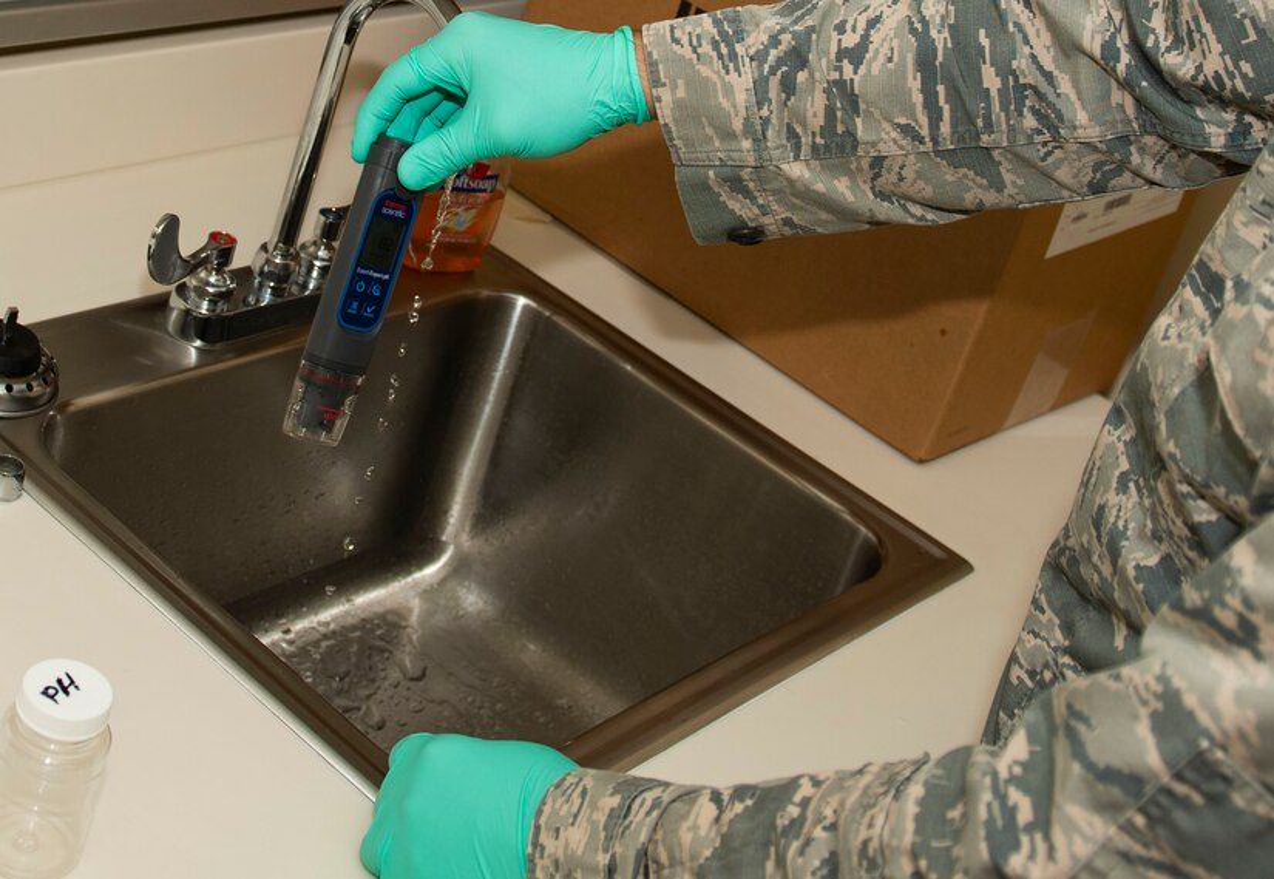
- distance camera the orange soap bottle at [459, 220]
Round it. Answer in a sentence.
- The camera sees the orange soap bottle at [459, 220] at a depth of 5ft.
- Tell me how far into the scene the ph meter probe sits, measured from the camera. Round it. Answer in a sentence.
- The ph meter probe has a depth from the camera of 4ft.
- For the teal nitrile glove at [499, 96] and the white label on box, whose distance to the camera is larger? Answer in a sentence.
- Comparing the white label on box and the teal nitrile glove at [499, 96], the more distant object is the white label on box.
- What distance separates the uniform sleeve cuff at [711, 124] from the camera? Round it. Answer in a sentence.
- Measured from the camera, the uniform sleeve cuff at [711, 124] is 4ft away.
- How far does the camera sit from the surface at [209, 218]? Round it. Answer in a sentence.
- The photo places the surface at [209, 218] at a depth of 5ft.
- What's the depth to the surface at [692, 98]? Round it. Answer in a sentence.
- The depth of the surface at [692, 98] is 4ft.
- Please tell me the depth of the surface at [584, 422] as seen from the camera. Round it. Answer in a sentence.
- By my estimate, the surface at [584, 422] is 5ft from the camera.
